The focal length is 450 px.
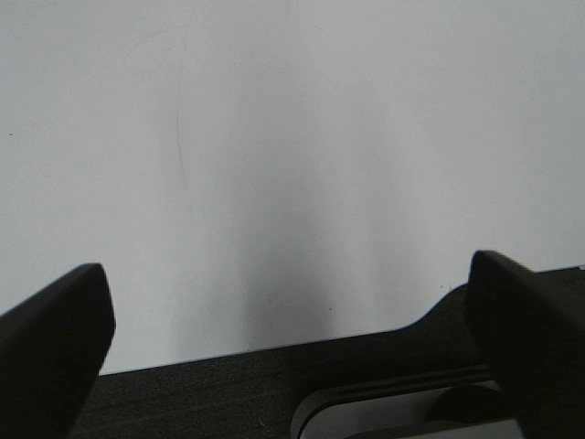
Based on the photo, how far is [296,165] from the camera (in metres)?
0.32

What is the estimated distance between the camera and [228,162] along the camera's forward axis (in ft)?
1.05

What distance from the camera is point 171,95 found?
0.33 metres

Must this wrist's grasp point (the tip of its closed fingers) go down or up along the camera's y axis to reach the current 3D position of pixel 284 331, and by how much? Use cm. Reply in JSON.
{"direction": "down", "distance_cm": 5.5}

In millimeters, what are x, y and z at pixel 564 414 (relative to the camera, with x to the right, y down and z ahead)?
(52, 41, 87)

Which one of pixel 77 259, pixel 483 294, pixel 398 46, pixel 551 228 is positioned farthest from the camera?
pixel 398 46

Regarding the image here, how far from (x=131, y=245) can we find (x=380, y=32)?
0.24 meters

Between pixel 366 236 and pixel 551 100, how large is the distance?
0.605 feet

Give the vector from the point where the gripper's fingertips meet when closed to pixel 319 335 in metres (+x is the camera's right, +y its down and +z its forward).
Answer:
(0.019, 0.057, 0.176)

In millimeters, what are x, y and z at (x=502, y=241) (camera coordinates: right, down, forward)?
(150, 30, 322)

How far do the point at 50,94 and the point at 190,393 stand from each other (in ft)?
2.02

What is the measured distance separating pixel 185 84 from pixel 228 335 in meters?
0.18

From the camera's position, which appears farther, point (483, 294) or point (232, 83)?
point (232, 83)

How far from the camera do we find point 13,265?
29.2cm

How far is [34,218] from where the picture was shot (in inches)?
11.83

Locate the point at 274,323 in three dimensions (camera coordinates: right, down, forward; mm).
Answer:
(-11, 81, 296)

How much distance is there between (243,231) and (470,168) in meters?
0.17

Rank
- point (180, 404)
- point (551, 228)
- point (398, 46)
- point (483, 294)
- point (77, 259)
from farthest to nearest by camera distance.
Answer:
point (180, 404), point (398, 46), point (551, 228), point (77, 259), point (483, 294)

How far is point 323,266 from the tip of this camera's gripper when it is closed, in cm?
18.8

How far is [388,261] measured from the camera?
0.31m

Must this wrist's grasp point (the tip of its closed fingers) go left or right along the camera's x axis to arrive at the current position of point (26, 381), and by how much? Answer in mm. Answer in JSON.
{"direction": "left", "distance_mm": 48}

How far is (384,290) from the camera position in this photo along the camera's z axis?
307 millimetres

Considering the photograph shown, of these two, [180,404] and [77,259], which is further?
[180,404]

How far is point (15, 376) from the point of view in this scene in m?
0.08

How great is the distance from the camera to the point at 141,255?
300 millimetres

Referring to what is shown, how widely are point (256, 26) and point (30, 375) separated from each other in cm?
31.1

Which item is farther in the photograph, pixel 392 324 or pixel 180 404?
pixel 180 404
